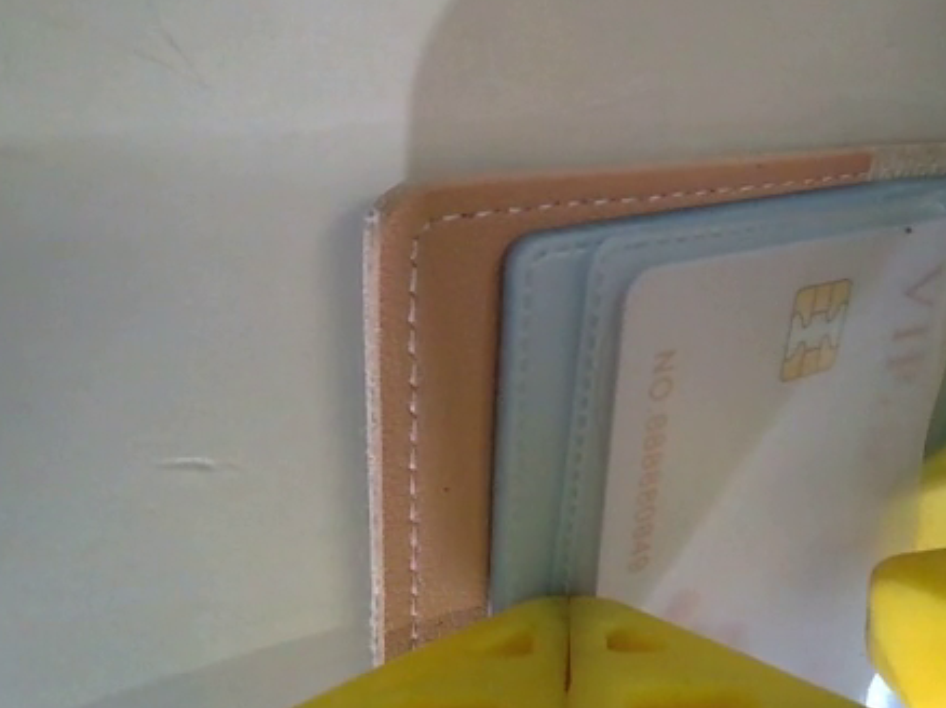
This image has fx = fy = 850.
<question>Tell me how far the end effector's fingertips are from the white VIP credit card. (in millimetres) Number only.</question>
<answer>38</answer>
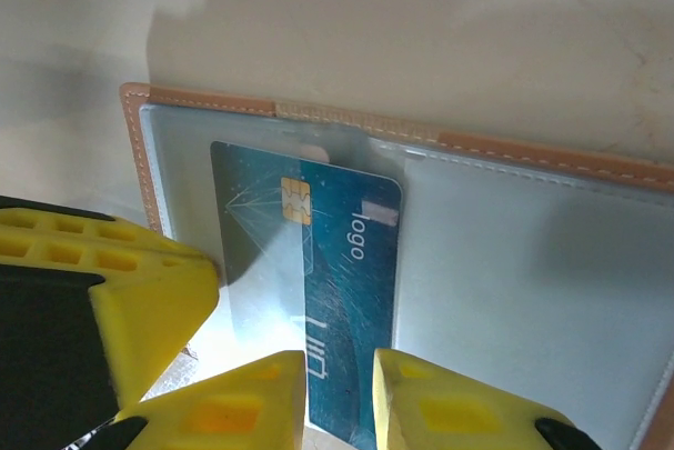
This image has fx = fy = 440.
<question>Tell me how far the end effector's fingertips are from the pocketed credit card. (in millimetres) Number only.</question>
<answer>35</answer>
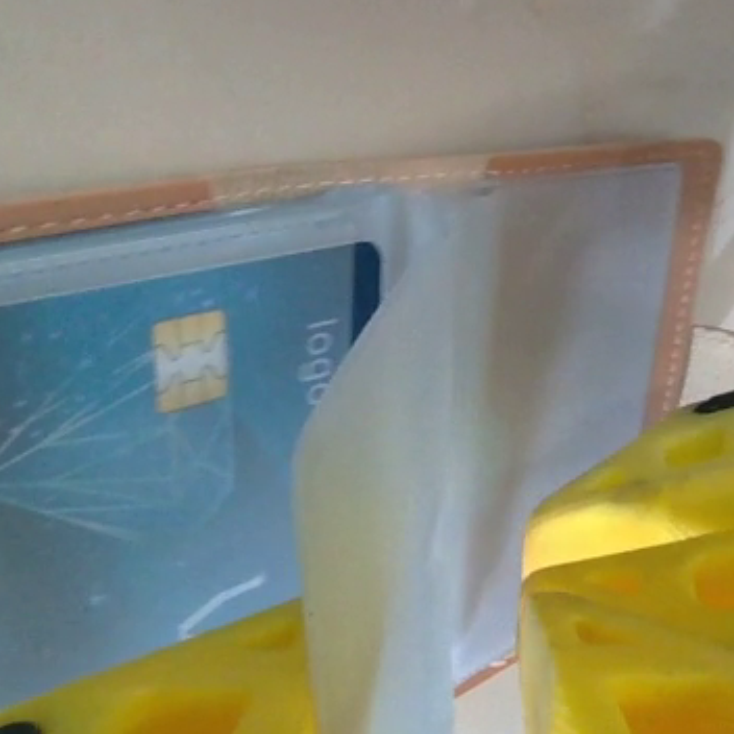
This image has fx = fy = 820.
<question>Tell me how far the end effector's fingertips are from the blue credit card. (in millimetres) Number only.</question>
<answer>43</answer>
